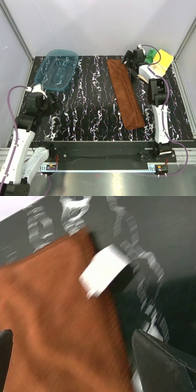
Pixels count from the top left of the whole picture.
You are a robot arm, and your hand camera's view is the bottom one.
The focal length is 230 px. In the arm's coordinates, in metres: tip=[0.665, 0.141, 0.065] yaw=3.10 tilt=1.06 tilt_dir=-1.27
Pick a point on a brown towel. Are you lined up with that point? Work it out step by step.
Brown towel: pixel (55, 356)
Going straight down, the gripper lands at: (99, 333)
Gap right in the image ≈ -0.042 m
Gap up in the image ≈ -0.021 m
Image right, in the arm's axes = (cos(yaw), sin(yaw)) = (cos(3.10), sin(3.10)) = (-0.999, 0.042)
Image up, in the arm's axes = (-sin(yaw), cos(yaw)) = (-0.042, -0.999)
Move = gap right × image right + gap up × image up = -0.042 × (-0.999, 0.042) + (-0.021) × (-0.042, -0.999) = (0.043, 0.019) m
Goal = tip + move = (0.665, 0.141) + (0.043, 0.019) = (0.708, 0.160) m
Distance to move = √(0.043² + 0.019²) = 0.047 m
Lined up (within 0.02 m)? 0.047 ≥ 0.02, so no
